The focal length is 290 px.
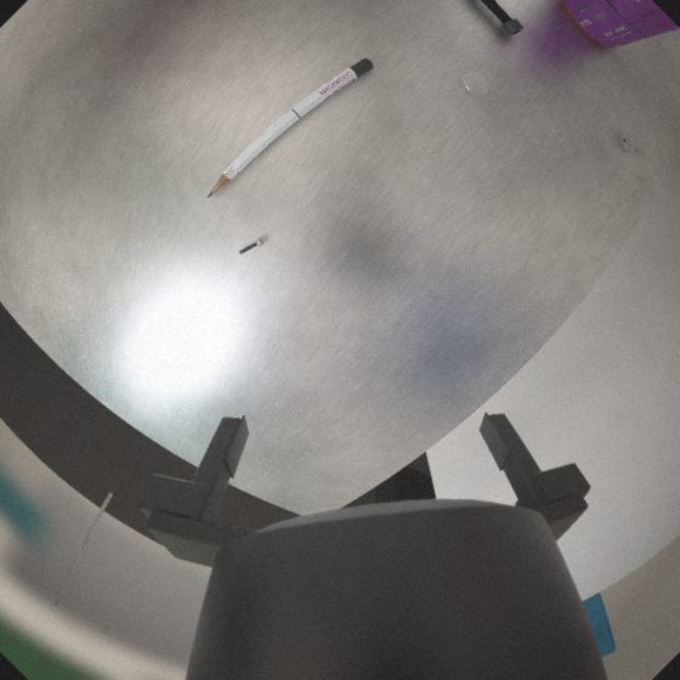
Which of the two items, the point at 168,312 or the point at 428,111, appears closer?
the point at 428,111

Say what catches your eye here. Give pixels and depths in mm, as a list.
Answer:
- bolt (256, 243): 179 mm
- pencil (292, 119): 138 mm

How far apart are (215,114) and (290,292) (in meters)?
0.142

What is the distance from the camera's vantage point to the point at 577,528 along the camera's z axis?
26.7 centimetres

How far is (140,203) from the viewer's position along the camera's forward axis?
168 mm

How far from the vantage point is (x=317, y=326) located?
0.212 m

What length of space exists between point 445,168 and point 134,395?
36.1 cm

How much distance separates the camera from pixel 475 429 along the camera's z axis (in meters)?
0.606

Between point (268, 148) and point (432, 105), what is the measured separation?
0.364 feet

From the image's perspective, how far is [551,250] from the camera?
17.3cm

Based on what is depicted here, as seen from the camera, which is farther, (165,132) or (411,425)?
(411,425)

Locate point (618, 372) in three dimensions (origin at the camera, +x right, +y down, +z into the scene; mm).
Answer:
(502, 58, 341)

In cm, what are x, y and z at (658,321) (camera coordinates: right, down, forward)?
(58.0, -3.4, 28.7)

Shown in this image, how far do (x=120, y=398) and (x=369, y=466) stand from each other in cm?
30.0

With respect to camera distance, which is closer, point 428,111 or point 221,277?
point 428,111

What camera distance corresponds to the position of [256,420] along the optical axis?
26.2 cm

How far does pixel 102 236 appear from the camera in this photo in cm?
17.8

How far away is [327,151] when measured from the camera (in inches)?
6.07
